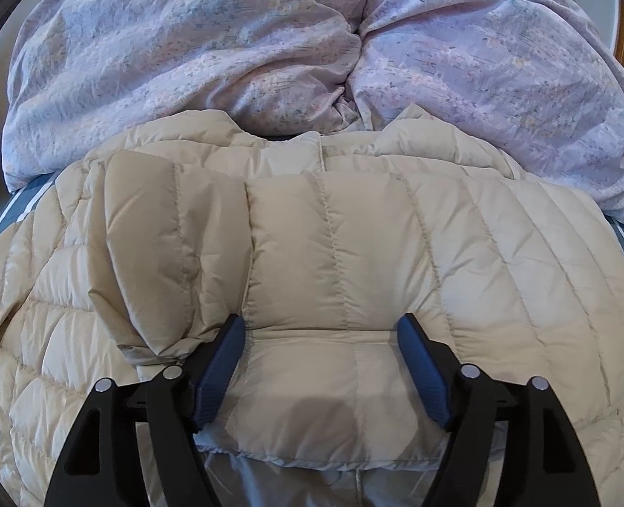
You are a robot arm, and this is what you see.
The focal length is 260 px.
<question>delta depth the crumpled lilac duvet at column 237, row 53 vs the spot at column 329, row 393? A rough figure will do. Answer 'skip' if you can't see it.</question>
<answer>94 mm.</answer>
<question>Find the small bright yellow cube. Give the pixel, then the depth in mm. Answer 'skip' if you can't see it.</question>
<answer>skip</answer>
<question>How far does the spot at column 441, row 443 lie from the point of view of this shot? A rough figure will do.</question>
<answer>69 mm.</answer>
